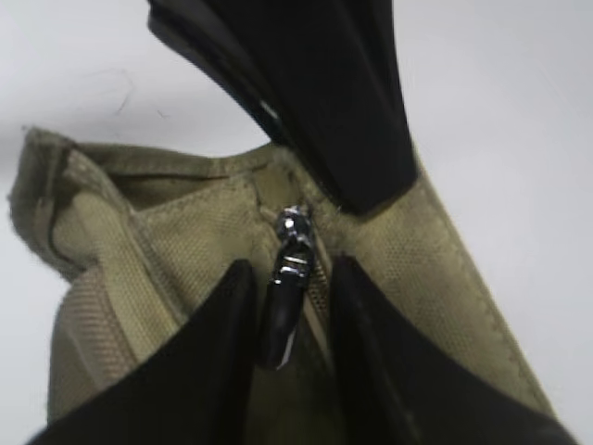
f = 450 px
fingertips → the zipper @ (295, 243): 2 cm
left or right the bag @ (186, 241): left
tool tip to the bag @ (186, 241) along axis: 2 cm
